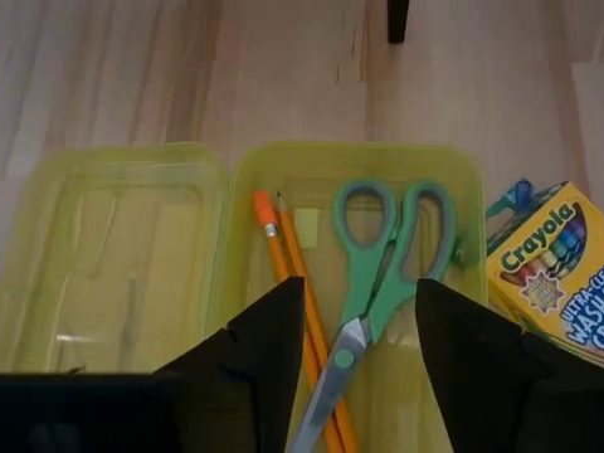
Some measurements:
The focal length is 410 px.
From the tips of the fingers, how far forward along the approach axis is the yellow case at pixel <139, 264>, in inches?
5.3 in
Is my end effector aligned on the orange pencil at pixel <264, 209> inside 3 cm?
nope
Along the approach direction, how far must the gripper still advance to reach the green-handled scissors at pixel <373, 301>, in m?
0.105 m
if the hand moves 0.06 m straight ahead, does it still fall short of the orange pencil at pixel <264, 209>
yep
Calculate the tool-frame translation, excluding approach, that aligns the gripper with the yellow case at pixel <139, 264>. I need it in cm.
left by 13.0 cm, then down by 5.2 cm
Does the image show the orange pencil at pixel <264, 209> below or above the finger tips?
above
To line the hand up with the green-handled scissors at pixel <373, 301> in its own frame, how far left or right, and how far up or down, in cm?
right by 1.4 cm, then down by 6.0 cm
